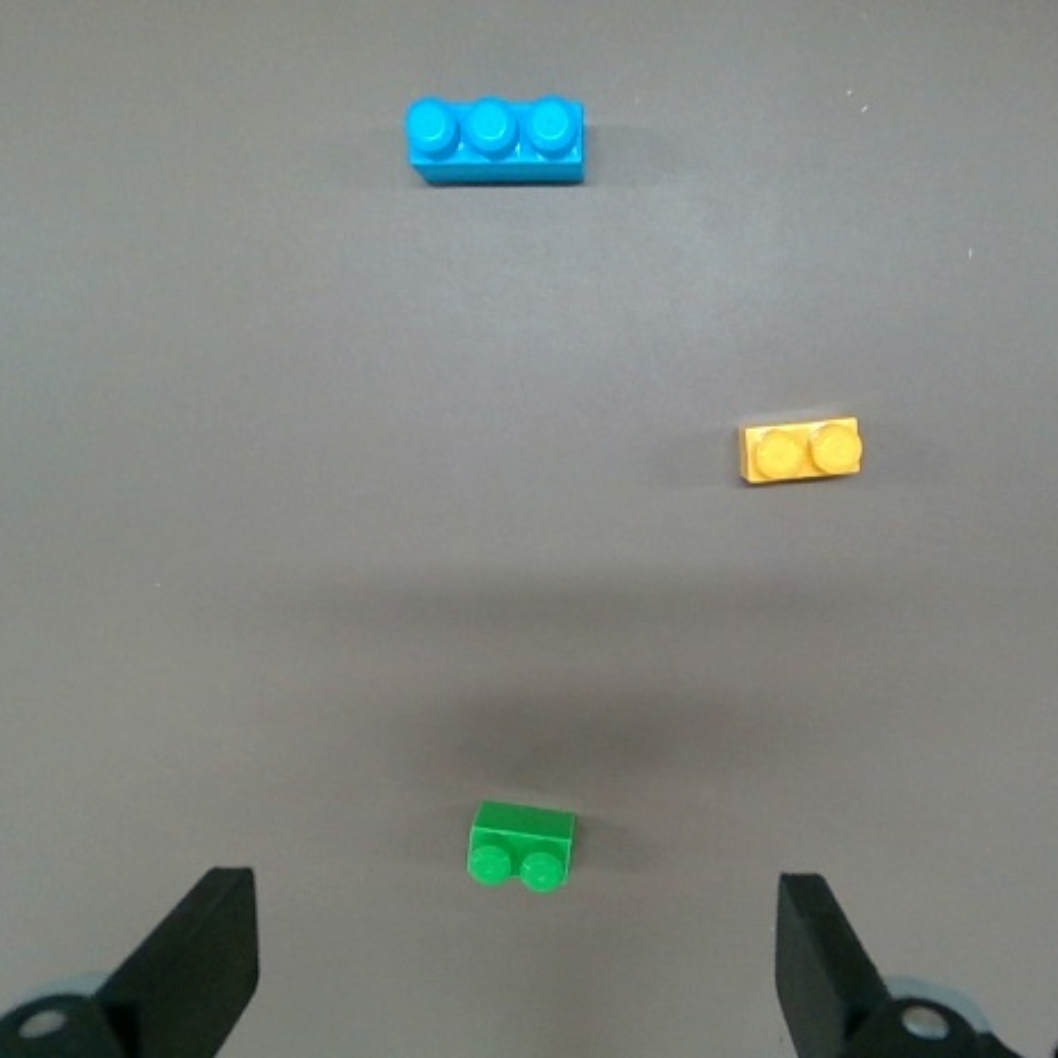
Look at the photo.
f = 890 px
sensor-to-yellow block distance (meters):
0.485
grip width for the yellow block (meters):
0.032
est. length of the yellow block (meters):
0.063
